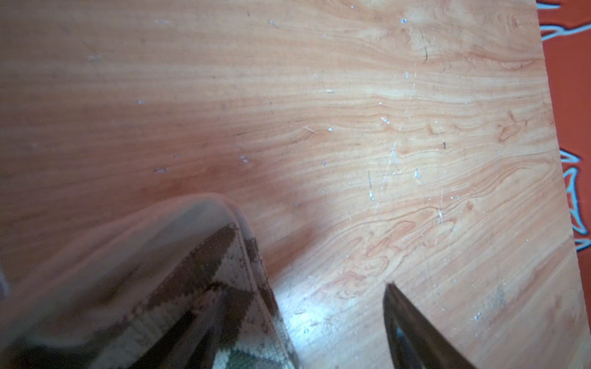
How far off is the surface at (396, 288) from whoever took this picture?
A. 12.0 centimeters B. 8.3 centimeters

B.

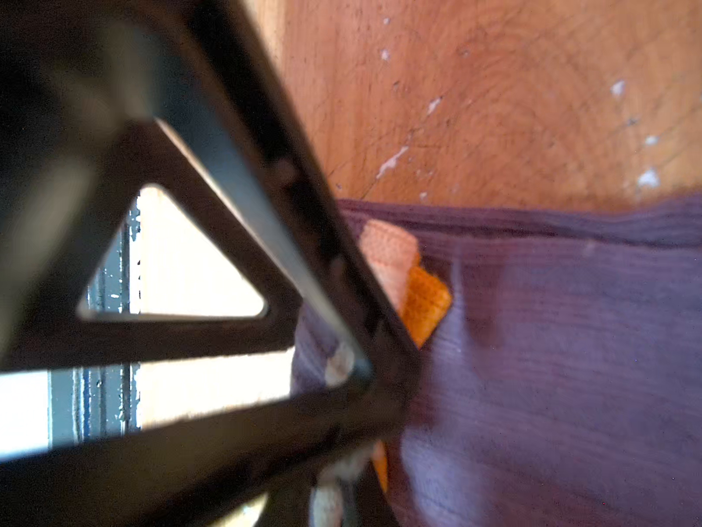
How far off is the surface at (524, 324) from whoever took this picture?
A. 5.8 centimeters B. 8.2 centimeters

B.

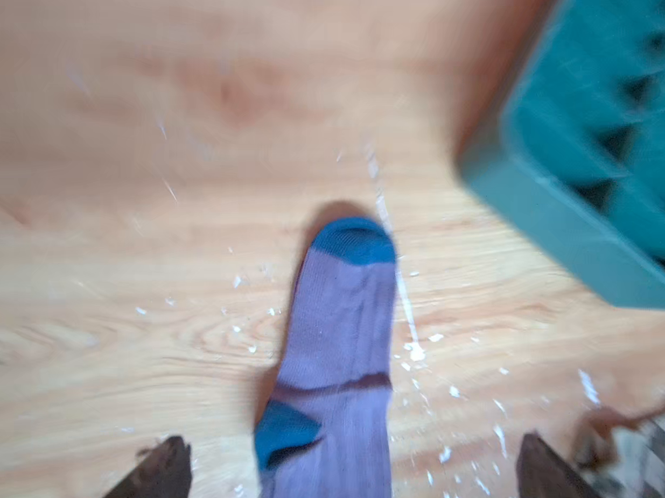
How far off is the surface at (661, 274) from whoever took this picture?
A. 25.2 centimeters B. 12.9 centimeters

A.

